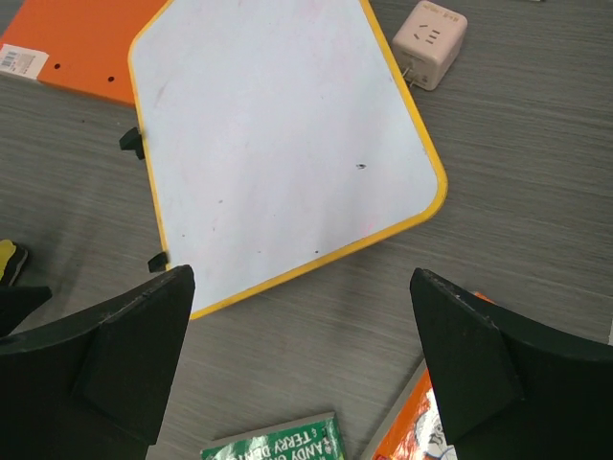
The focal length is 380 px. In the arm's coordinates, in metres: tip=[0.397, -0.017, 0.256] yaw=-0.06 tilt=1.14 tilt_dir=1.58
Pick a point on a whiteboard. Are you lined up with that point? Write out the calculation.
Whiteboard: at (290, 155)
Where the gripper would land if it went straight down: (341, 307)
Offset right in the image: about -0.033 m
Offset up in the image: about 0.116 m
Image right, in the arm's axes = (cos(yaw), sin(yaw)) = (cos(-0.06), sin(-0.06)) = (0.998, -0.060)
Image up, in the arm's axes = (-sin(yaw), cos(yaw)) = (0.060, 0.998)
Move = offset right * image right + offset up * image up = -0.033 * (0.998, -0.060) + 0.116 * (0.060, 0.998) = (-0.026, 0.118) m
New position = tip + move = (0.397, -0.017) + (-0.026, 0.118) = (0.371, 0.101) m
Distance to move = sqrt((-0.026)^2 + 0.118^2) = 0.121 m
Lined up (within 0.02 m)? 0.121 >= 0.02, so no
